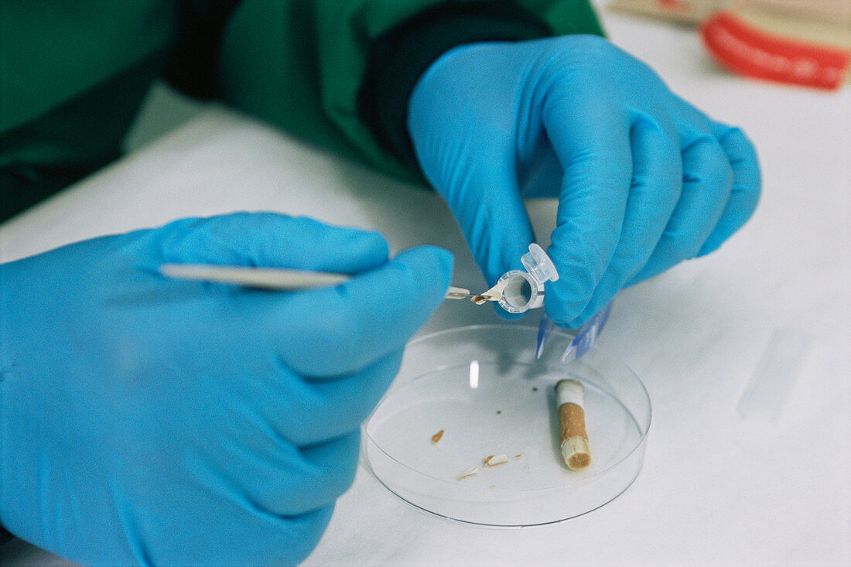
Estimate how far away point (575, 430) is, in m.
0.40
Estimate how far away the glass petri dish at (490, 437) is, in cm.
40.5
